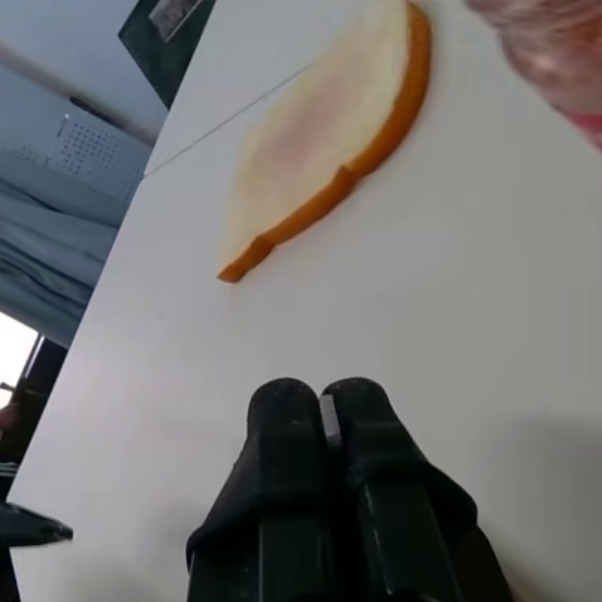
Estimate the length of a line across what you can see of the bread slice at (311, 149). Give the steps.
Actual size ≈ 14.0 cm
Edge pixels: (225, 237), (429, 29)
Size in the image = √((429 − 225)² + (237 − 29)²) = 291 px
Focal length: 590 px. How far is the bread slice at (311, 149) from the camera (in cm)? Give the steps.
Distance from the camera = focal length × actual size / size in the image = 590 × 14.0 / 291 = 28.4 cm
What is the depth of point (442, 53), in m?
0.234
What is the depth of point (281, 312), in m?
0.263
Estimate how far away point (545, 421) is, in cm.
13.5
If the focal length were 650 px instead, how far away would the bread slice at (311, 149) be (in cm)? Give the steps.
Distance from the camera = focal length × actual size / size in the image = 650 × 14.0 / 291 = 31.3 cm
